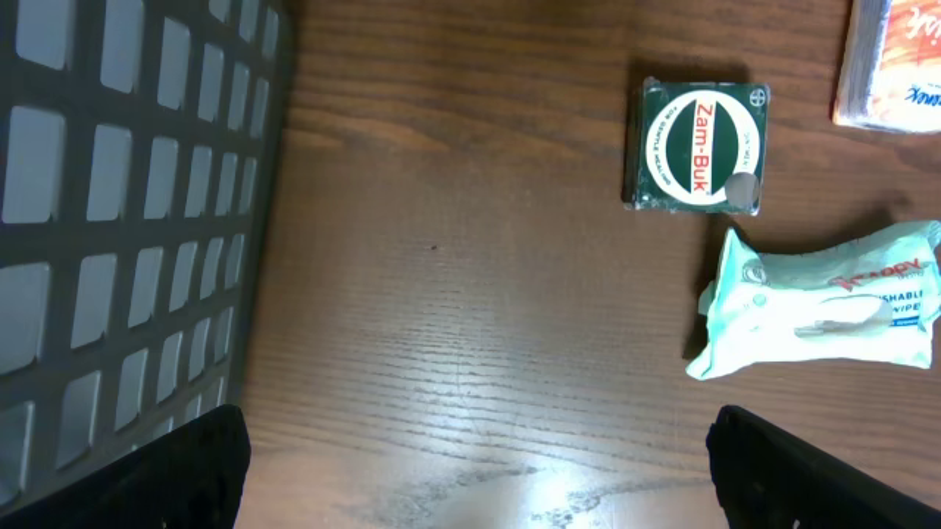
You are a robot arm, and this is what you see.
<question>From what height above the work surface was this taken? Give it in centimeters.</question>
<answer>It's 26.9 centimetres up.</answer>
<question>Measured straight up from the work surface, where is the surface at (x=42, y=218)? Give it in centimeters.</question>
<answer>It's 16.1 centimetres up.</answer>
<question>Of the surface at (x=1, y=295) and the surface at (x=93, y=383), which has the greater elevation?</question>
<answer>It's the surface at (x=1, y=295).</answer>
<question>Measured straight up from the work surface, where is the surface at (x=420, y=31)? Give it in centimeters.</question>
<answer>It's 0.0 centimetres up.</answer>
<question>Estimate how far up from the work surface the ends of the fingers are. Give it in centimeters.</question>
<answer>The tips are 17.9 centimetres up.</answer>
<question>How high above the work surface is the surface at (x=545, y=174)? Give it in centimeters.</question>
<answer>It's 0.0 centimetres up.</answer>
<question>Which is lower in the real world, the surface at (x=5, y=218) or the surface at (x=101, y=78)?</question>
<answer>The surface at (x=101, y=78) is lower.</answer>
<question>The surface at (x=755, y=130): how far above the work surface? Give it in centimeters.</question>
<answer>It's 2.6 centimetres up.</answer>
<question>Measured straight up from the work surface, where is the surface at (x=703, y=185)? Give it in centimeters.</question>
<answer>Its height is 2.7 centimetres.</answer>
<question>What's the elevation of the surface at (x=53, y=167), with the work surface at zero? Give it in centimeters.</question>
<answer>Its height is 16.0 centimetres.</answer>
